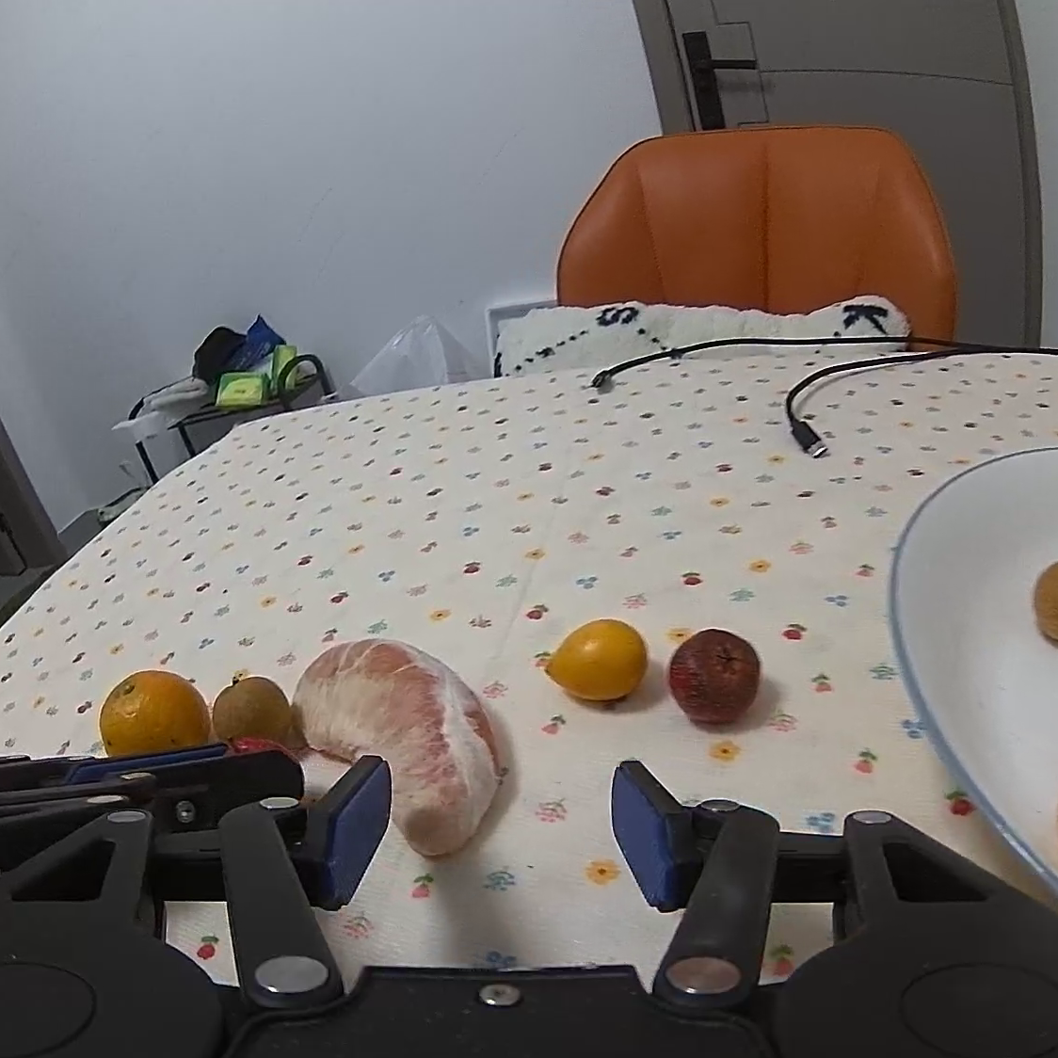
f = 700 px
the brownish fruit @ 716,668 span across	26 mm
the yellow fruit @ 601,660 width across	24 mm
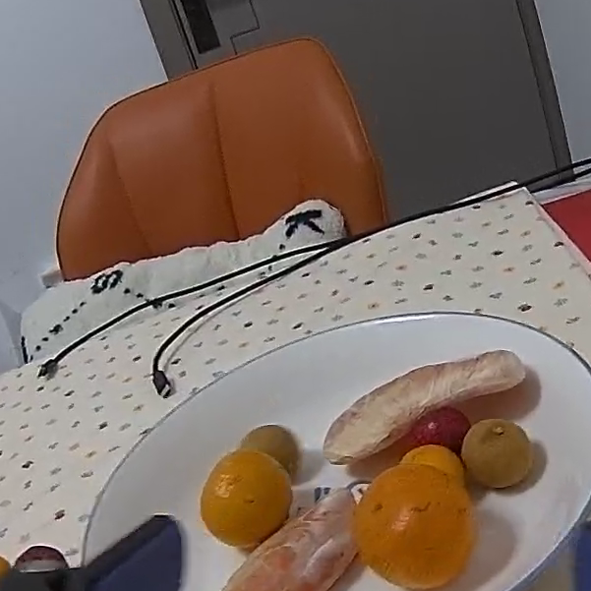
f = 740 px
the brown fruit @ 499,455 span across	27 mm
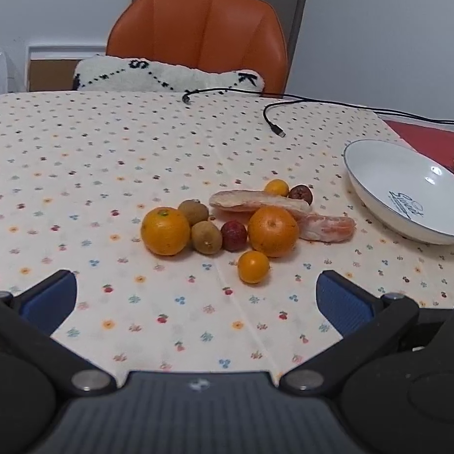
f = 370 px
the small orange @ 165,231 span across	39 mm
